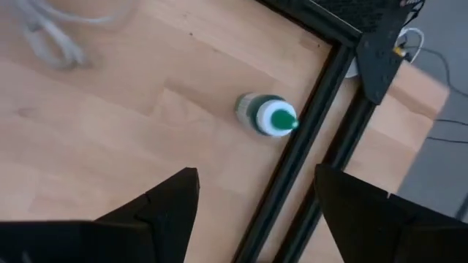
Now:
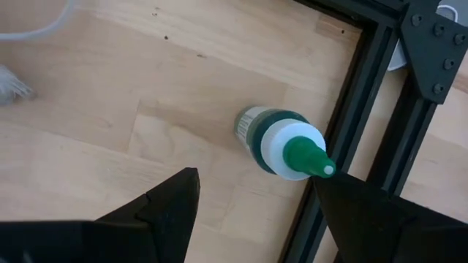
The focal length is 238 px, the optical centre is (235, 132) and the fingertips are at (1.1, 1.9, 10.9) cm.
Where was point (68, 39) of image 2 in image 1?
[118, 27]
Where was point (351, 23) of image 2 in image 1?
[325, 40]
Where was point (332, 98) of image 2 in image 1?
[306, 92]
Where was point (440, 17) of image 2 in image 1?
[382, 45]
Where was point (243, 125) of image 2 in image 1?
[242, 104]
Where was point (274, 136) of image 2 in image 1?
[266, 108]
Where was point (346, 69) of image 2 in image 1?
[318, 73]
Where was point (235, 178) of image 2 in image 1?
[230, 144]
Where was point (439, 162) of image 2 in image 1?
[375, 148]
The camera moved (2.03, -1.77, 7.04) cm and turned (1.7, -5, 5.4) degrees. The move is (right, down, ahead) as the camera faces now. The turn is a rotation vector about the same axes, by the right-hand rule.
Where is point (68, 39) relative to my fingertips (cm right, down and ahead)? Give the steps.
Same point in image 1: (118, 27)
Lens distortion: small
Without the rotation = (118, 27) rotated by (-1.7, 5, -5.4) degrees = (136, 49)
Disparity in x = 136 - 68 = 68 px
Pixels from centre = 136 - 235 = -99 px
Depth = (focal length × move right - pixels from centre × move ahead) / disparity = (238 × 2.03 - (-99) × 7.04) / 68 = (483.14 - (-696.96)) / 68 = 1180.1 / 68 = 17.4 cm
Right of the camera ≈ -12.4 cm
Down from the camera ≈ -6.9 cm
From the fingertips = (right, down, depth) - fingertips = (-12.4, -6.9, 17.4) - (1.1, 1.9, 10.9) = (-13.5, -8.8, 6.5) cm
Between the fingers? no
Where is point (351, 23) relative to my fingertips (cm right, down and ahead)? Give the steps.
Same point in image 1: (325, 40)
Lens distortion: small
Without the rotation = (325, 40) rotated by (-1.7, 5, -5.4) degrees = (339, 36)
Disparity in y = 36 - 23 = 13 px
Pixels from centre = 36 - 132 = -96 px
Depth = (focal length × move down - pixels from centre × move ahead) / disparity = (238 × (-1.77) - (-96) × 7.04) / 13 = (-421.26 - (-675.84)) / 13 = 254.58 / 13 = 19.6 cm
Right of the camera ≈ 9.7 cm
Down from the camera ≈ -9.1 cm
From the fingertips = (right, down, depth) - fingertips = (9.7, -9.1, 19.6) - (1.1, 1.9, 10.9) = (8.6, -11.0, 8.7) cm
Between the fingers? no
